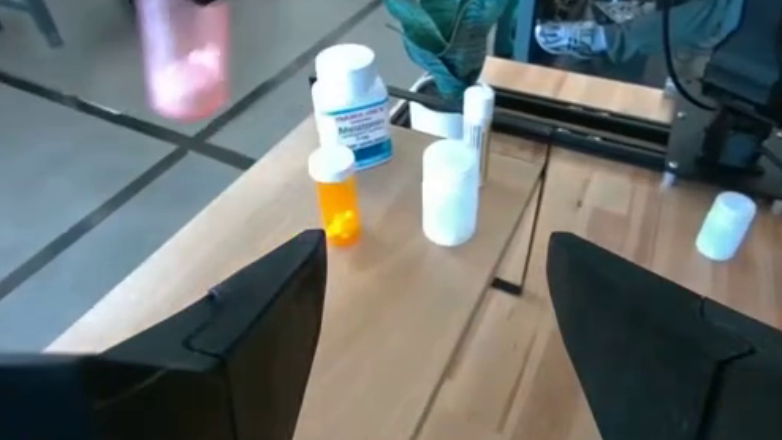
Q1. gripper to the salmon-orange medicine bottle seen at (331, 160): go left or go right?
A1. left

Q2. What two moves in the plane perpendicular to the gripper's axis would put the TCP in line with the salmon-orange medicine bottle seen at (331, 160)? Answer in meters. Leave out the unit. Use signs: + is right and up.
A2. [-0.050, -0.041]

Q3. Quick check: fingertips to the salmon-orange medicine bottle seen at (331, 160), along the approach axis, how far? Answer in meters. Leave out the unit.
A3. 0.180

